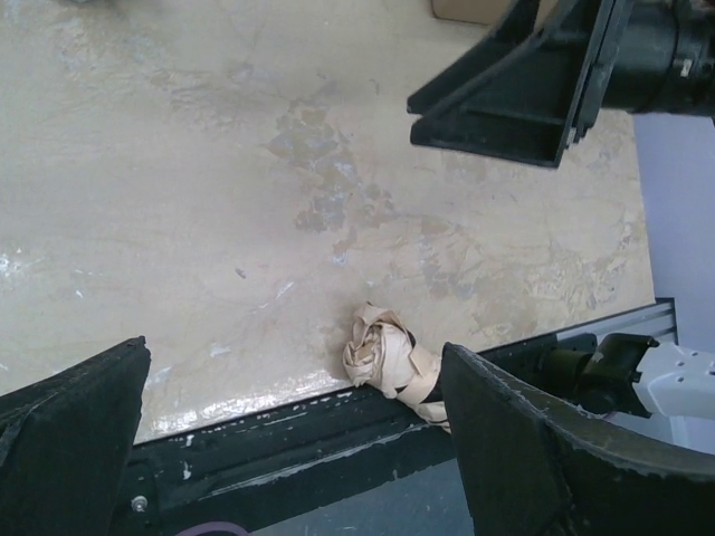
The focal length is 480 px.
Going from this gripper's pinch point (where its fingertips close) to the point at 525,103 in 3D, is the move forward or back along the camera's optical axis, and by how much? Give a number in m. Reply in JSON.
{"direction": "forward", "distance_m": 0.117}

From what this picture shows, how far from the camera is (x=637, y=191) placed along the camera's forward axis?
2.601ft

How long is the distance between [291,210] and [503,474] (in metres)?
0.43

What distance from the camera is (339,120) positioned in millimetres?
537

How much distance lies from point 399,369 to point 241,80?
335 millimetres

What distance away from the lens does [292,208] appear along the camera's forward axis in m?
0.51

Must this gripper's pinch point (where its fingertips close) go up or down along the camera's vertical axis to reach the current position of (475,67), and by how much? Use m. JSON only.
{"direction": "up", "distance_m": 0.142}

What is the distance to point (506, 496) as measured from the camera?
0.10 metres

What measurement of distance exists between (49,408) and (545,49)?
0.27m

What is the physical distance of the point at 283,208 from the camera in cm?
49.9

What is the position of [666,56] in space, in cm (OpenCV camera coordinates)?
(16.5, -11.4, 27.0)

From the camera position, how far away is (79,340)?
0.40 metres

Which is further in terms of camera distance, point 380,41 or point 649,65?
point 380,41

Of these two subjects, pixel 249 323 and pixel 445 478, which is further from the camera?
pixel 445 478

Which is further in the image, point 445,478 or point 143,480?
point 445,478

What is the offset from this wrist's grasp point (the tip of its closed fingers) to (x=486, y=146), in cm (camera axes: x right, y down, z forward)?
(9.1, -9.4, 12.9)

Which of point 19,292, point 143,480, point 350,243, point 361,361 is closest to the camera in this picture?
point 19,292

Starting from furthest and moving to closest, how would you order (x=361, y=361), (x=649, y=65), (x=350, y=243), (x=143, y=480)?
(x=350, y=243), (x=361, y=361), (x=143, y=480), (x=649, y=65)

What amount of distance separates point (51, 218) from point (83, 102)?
0.356 feet

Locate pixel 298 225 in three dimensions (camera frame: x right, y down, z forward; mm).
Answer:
(-63, -46, 507)

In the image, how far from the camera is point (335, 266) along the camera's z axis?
527 millimetres

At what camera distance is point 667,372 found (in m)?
0.52

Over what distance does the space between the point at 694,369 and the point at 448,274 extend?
10.47 inches

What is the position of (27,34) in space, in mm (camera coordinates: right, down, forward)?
(-286, -203, 392)

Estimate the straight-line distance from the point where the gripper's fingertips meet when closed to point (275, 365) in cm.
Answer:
35.5

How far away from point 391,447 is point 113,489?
0.46 metres

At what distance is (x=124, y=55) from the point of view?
0.43m
